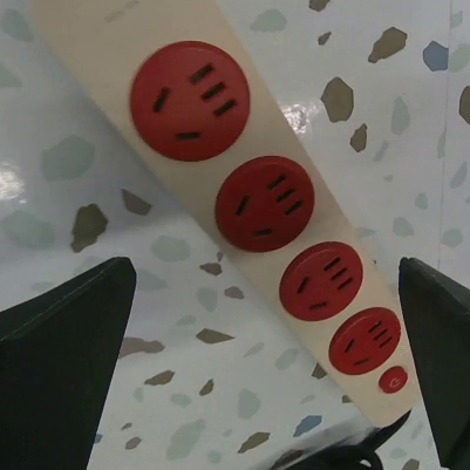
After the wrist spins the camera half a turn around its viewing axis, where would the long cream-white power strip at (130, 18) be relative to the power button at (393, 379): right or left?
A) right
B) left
A
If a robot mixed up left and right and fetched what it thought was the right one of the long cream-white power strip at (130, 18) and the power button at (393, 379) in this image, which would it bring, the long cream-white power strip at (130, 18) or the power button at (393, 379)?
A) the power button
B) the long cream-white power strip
B
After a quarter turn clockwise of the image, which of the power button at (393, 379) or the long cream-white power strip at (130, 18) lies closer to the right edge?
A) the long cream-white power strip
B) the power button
A
